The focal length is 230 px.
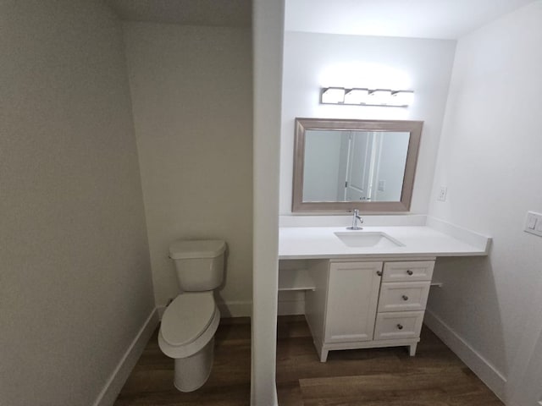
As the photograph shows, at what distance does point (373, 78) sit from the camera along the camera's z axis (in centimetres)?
174

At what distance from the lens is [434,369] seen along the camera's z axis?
5.25ft

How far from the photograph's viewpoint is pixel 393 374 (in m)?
1.57

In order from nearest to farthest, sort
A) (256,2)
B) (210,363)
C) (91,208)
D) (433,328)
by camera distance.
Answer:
(256,2) → (91,208) → (210,363) → (433,328)

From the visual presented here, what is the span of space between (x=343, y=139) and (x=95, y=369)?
217cm

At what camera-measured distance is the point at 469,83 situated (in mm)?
1619

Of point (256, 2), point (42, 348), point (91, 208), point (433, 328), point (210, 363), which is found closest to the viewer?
point (256, 2)

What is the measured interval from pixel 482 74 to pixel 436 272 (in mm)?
1491

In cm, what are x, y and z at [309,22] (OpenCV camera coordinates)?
(25, -120, 150)

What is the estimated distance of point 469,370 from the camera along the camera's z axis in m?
1.59

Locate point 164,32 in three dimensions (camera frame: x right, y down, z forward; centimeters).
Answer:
(-71, -114, 152)

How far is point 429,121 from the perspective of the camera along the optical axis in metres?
1.85

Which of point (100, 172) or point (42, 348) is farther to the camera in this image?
point (100, 172)

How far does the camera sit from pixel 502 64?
139cm

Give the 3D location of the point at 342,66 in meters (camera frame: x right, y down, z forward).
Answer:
(0.54, -1.03, 1.71)

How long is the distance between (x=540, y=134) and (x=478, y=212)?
56 cm

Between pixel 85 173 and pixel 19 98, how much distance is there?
1.34ft

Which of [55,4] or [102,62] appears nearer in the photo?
[55,4]

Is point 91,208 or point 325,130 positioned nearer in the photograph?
point 91,208

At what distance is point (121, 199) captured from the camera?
149 cm

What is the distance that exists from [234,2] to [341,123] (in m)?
1.04

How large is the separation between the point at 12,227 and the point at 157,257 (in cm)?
112

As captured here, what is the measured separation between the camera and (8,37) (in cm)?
82
